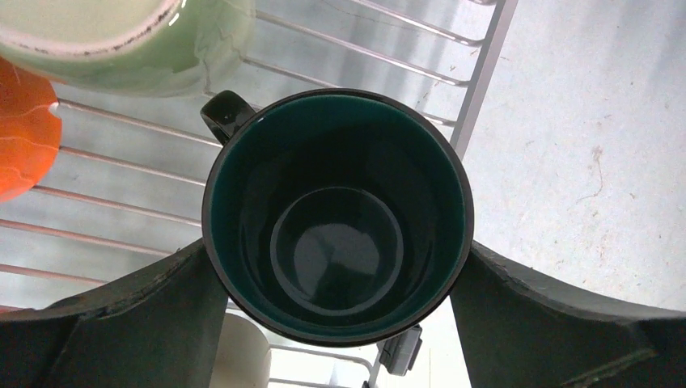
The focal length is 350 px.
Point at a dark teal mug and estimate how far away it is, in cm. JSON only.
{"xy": [339, 206], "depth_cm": 15.7}
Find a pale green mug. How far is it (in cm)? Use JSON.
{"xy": [134, 48], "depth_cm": 9.6}
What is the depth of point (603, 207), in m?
0.294
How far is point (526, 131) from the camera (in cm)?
26.7
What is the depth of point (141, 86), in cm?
11.7
